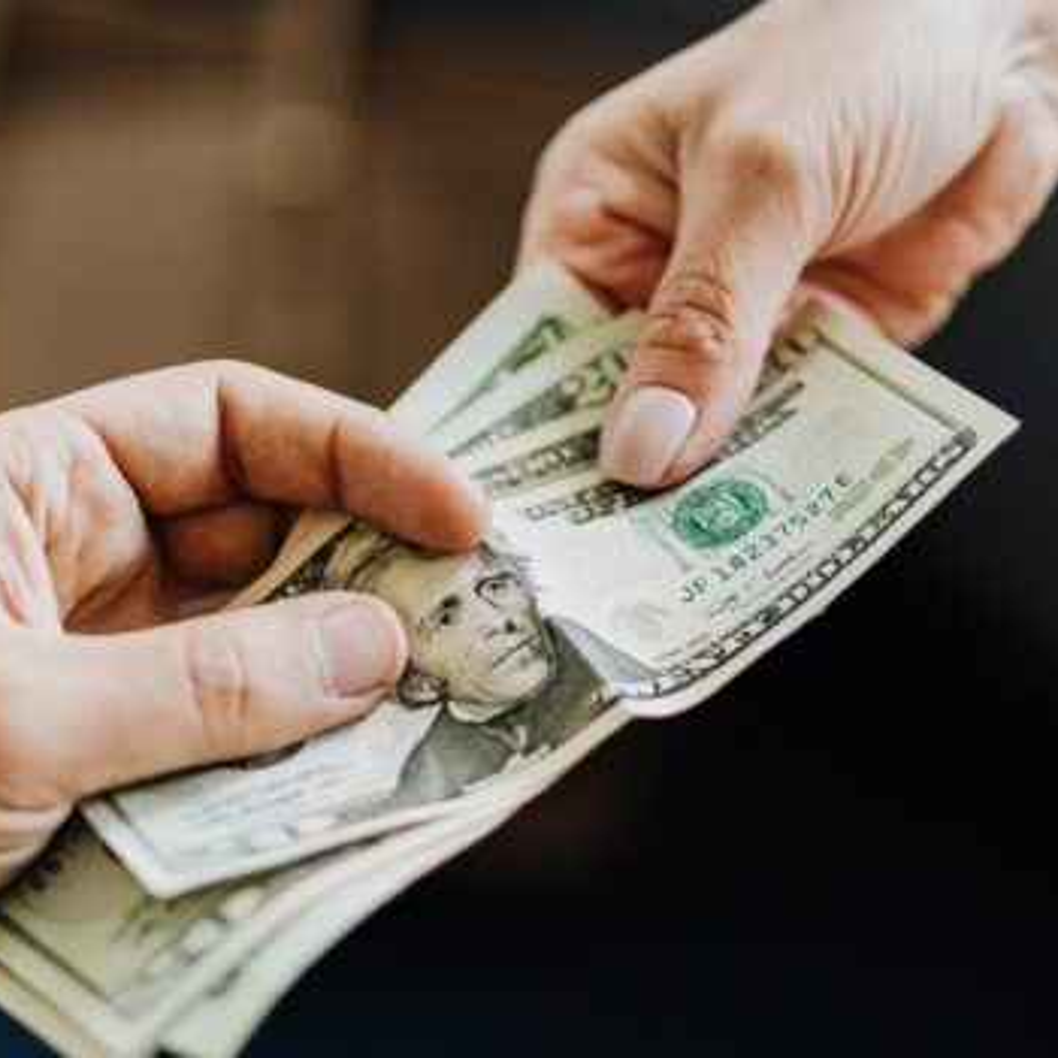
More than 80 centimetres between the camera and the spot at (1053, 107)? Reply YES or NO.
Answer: NO.
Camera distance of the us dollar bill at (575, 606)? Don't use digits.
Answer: Forty-five centimetres.
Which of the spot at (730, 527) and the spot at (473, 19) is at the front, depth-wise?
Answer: The spot at (730, 527).
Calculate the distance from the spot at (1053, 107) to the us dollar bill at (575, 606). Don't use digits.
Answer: Fifteen centimetres.
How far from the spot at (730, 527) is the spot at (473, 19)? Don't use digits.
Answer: Twenty centimetres.
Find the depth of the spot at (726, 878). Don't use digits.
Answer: Fifty-eight centimetres.
